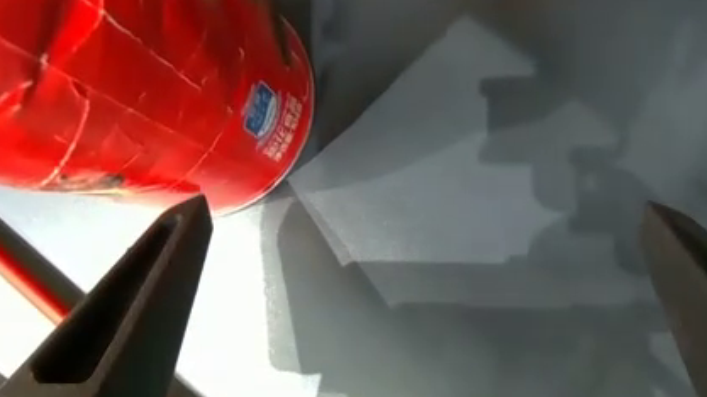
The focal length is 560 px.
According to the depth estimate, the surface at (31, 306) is 179 millimeters from the camera.
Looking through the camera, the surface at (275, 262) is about 177 millimeters away.
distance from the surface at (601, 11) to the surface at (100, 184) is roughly 159 millimeters
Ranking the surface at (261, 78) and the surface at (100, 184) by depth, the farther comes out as the surface at (261, 78).
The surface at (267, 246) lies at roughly 178 millimeters from the camera.
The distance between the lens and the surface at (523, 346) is 165 millimeters.
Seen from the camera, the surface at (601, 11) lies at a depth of 180 millimeters.
